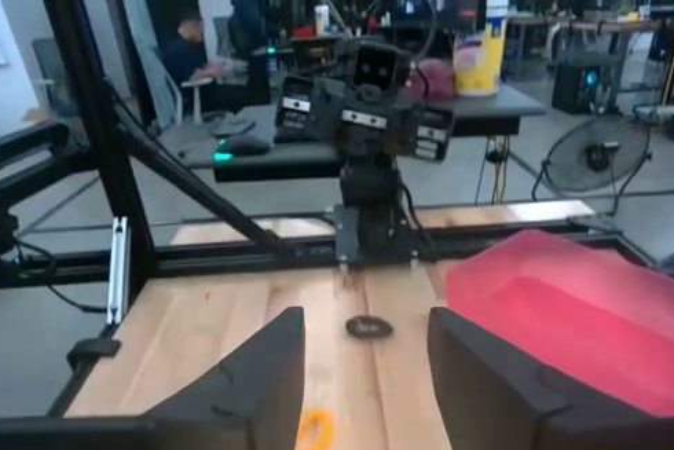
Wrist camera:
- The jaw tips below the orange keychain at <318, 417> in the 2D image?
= no
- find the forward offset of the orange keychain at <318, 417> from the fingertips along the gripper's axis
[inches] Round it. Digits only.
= 10
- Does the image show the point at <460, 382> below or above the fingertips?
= below
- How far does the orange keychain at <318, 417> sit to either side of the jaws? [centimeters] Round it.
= 2 to the left
